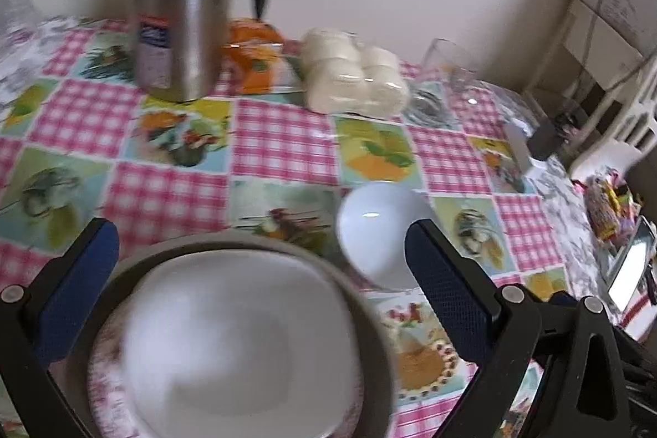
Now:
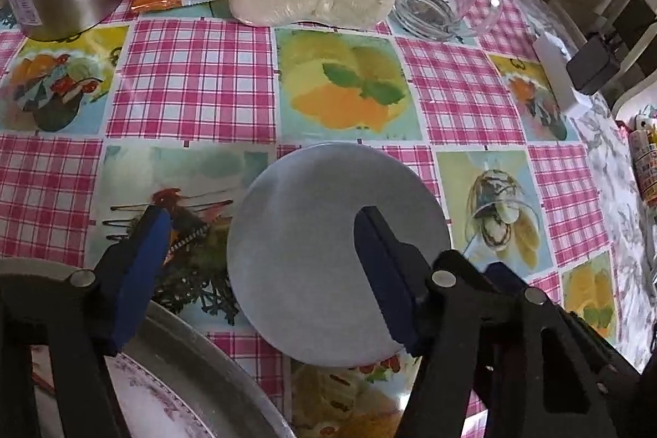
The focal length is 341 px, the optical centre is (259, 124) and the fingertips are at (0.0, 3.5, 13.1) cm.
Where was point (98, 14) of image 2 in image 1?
[207, 88]
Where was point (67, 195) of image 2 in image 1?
[205, 209]
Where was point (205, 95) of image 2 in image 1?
[294, 154]
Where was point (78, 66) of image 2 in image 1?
[200, 124]
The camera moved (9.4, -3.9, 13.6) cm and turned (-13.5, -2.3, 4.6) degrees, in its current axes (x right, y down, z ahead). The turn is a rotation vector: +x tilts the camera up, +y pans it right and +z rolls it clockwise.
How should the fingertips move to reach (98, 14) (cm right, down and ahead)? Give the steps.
Same point in image 1: (207, 88)
Lens distortion: too large to triangulate
Depth by eye: about 28.2 cm
Right of the camera: about -15.1 cm
Down from the camera: about -10.3 cm
From the fingertips = (right, down, depth) - fingertips = (-15.1, -10.3, 28.2) - (0.0, 3.5, 13.1) = (-15.1, -13.8, 15.1) cm
Between the fingers? no
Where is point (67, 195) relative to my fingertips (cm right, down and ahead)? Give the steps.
Same point in image 1: (205, 209)
Lens distortion: too large to triangulate
Depth by eye: about 20.0 cm
Right of the camera: about -12.9 cm
Down from the camera: about 4.8 cm
From the fingertips = (right, down, depth) - fingertips = (-12.9, 4.8, 20.0) - (0.0, 3.5, 13.1) = (-12.9, 1.3, 6.9) cm
Between the fingers? no
